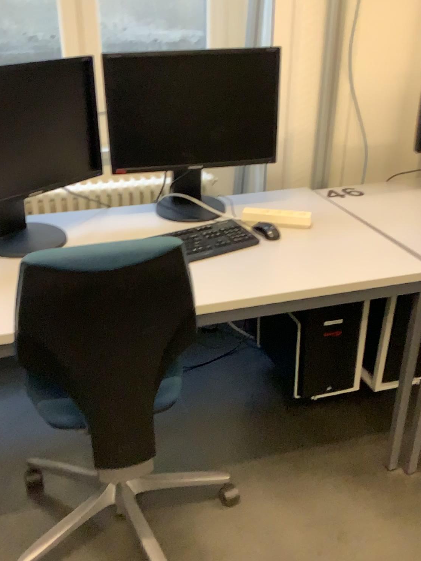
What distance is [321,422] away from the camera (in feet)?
7.25

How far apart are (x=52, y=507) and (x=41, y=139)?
112 centimetres

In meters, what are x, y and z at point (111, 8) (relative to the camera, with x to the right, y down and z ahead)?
(-0.70, -1.91, 4.23)

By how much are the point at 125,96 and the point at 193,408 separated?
3.76ft

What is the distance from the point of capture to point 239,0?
2.57m

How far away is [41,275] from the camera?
1.20m

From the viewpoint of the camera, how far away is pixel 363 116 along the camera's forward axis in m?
2.40

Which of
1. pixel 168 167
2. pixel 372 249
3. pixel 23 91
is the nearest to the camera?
pixel 23 91

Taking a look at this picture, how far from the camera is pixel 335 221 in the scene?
202 centimetres

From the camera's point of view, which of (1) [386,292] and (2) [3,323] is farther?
(1) [386,292]

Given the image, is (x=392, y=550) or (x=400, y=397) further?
(x=400, y=397)

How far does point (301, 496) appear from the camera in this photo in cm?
188

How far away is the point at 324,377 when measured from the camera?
203cm

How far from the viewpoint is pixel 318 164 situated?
237cm

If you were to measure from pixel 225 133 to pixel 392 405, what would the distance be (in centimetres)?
118

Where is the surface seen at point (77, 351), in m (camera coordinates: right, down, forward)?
(-0.29, 0.16, 1.31)

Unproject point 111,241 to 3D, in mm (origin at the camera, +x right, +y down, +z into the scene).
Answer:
(-213, -84, 1289)

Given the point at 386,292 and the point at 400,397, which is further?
the point at 400,397

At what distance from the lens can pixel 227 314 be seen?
152 cm

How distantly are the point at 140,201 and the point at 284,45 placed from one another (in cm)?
78

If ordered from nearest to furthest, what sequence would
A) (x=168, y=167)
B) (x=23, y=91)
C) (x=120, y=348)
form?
(x=120, y=348) < (x=23, y=91) < (x=168, y=167)

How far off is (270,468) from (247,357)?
2.23 ft

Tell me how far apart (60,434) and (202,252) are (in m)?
0.88
